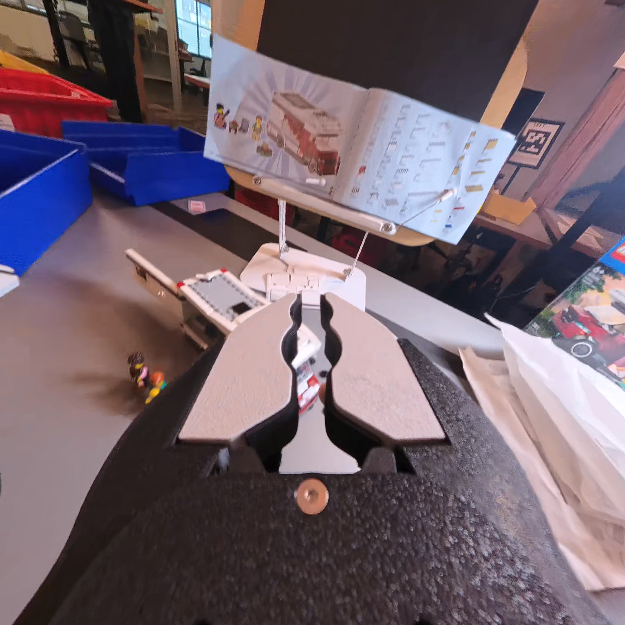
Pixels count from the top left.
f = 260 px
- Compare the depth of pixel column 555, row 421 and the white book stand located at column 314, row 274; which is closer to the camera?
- pixel column 555, row 421
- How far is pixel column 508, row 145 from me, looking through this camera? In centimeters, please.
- approximately 30.7cm
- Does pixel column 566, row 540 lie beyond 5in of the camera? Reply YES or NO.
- YES
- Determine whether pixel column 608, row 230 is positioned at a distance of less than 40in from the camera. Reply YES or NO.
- NO
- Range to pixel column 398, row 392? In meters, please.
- approximately 0.075m
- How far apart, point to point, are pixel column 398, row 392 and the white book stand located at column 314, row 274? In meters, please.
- approximately 0.437m
